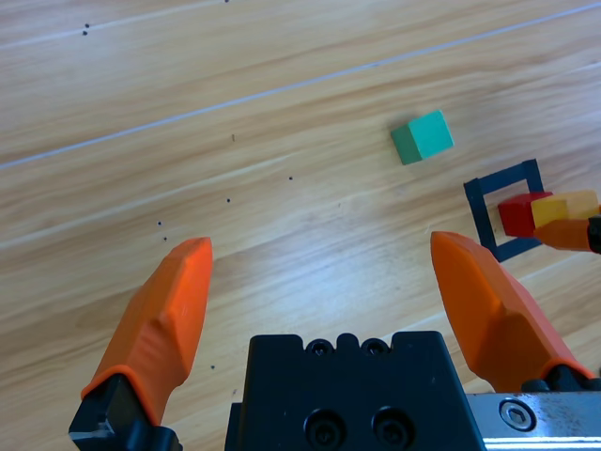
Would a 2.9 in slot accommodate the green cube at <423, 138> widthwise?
Yes
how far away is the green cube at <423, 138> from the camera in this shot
~0.364 m
